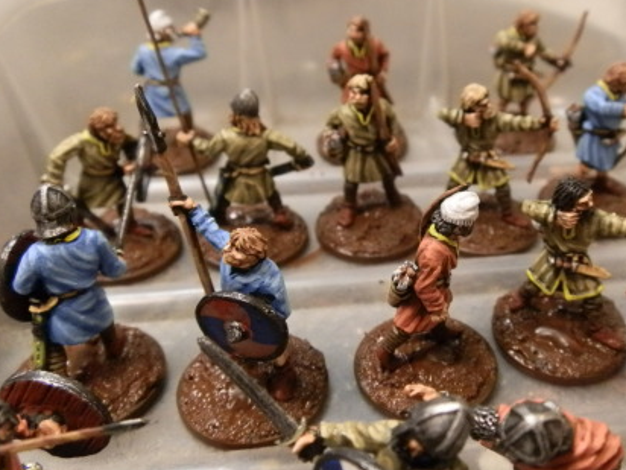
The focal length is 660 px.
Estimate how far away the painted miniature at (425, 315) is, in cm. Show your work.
Endpoints: (455, 186), (479, 403)
Actual size ≈ 3.5 cm
Size in the image = sqrt((479 - 455)^2 + (403 - 186)^2) = 218 px
Depth = focal length * actual size / size in the image = 660 * 3.5 / 218 = 10.6 cm
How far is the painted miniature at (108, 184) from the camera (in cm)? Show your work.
Endpoints: (70, 134), (158, 273)
Actual size ≈ 3.4 cm
Size in the image = sqrt((158 - 70)^2 + (273 - 134)^2) = 165 px
Depth = focal length * actual size / size in the image = 660 * 3.4 / 165 = 13.6 cm
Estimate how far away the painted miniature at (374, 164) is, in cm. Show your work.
Endpoints: (373, 76), (361, 262)
Actual size ≈ 4.0 cm
Size in the image = sqrt((373 - 361)^2 + (262 - 76)^2) = 186 px
Depth = focal length * actual size / size in the image = 660 * 4.0 / 186 = 14.2 cm
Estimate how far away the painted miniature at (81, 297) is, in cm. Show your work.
Endpoints: (39, 186), (134, 414)
Actual size ≈ 4.0 cm
Size in the image = sqrt((134 - 39)^2 + (414 - 186)^2) = 247 px
Depth = focal length * actual size / size in the image = 660 * 4.0 / 247 = 10.7 cm
